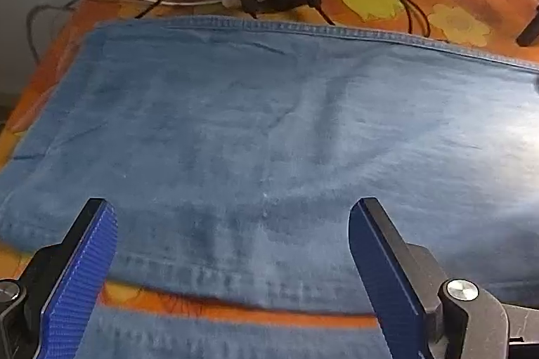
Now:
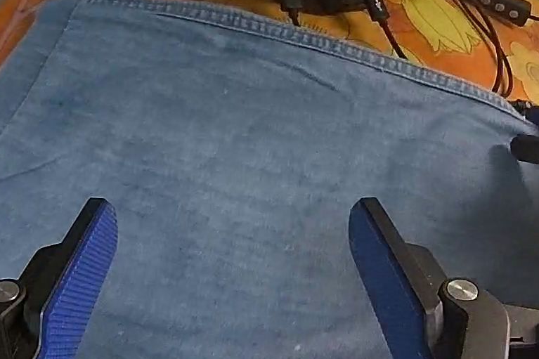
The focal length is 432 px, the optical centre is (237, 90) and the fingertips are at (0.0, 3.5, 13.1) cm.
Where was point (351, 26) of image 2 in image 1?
[299, 15]
